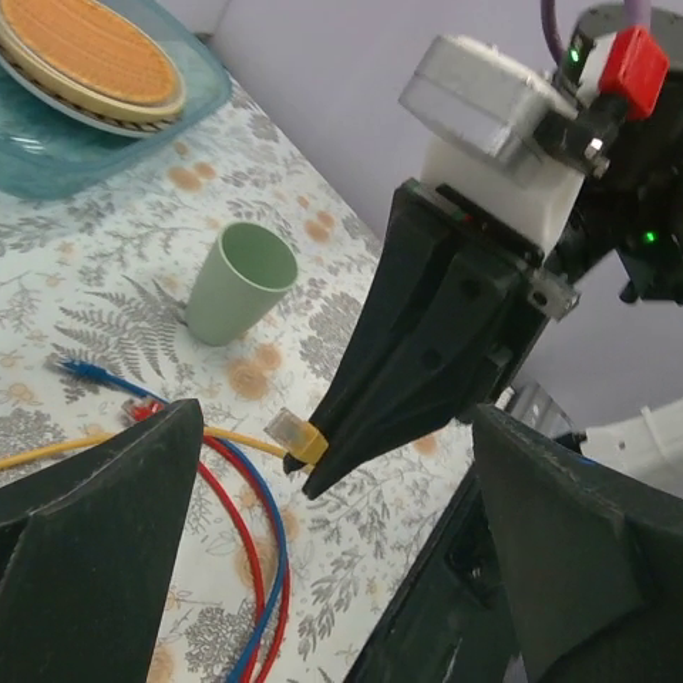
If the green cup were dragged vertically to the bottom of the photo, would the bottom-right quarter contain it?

No

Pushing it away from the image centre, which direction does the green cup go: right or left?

Left

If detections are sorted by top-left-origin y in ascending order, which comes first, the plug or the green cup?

The green cup

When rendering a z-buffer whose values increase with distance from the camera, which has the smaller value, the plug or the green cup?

The plug

